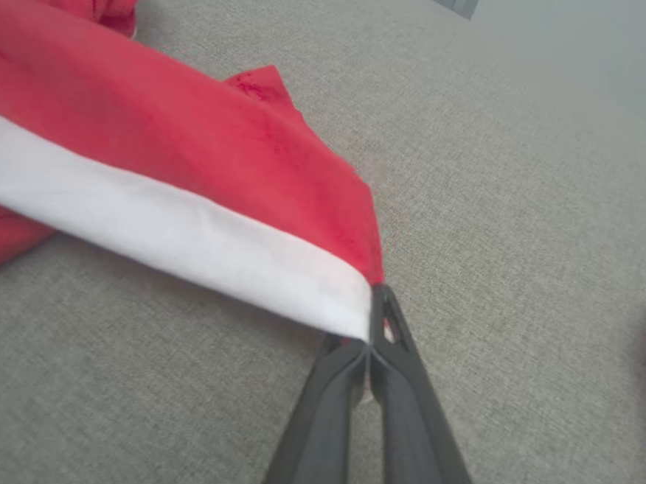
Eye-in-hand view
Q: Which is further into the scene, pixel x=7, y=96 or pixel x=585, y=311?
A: pixel x=585, y=311
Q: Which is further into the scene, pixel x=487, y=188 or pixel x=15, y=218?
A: pixel x=487, y=188
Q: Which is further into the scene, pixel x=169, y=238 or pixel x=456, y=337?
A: pixel x=456, y=337
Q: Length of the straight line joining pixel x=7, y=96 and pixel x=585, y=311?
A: 21 cm
